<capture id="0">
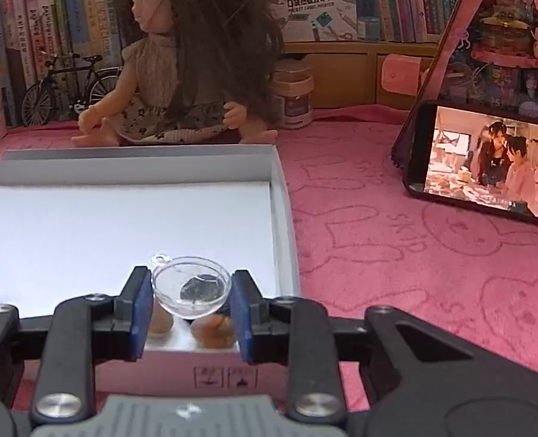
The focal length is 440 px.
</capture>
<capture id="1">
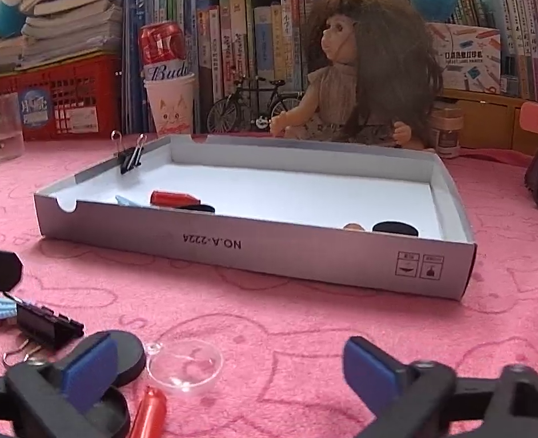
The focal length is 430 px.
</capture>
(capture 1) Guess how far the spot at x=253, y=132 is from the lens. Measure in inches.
Depth: 26.2 inches.
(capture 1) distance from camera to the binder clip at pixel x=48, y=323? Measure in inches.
Estimated at 7.1 inches.
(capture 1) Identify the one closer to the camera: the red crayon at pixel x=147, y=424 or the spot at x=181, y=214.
The red crayon at pixel x=147, y=424 sits closer.
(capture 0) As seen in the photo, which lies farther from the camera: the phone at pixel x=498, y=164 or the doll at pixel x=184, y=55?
Farther: the doll
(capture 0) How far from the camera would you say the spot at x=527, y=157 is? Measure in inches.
I'd estimate 12.5 inches.
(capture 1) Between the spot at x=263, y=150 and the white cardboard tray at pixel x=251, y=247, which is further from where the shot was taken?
The spot at x=263, y=150, I'd say.
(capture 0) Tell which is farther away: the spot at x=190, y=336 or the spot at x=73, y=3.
The spot at x=73, y=3, I'd say.
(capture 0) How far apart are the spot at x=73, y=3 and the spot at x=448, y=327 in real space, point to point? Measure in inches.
About 22.5 inches, straight-line.
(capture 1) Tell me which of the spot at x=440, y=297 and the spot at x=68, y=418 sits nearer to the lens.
It looks like the spot at x=68, y=418 is nearer.
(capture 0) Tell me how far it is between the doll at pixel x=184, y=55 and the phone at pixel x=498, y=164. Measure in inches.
It comes to 12.3 inches.
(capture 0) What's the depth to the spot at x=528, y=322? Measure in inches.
Around 8.9 inches.
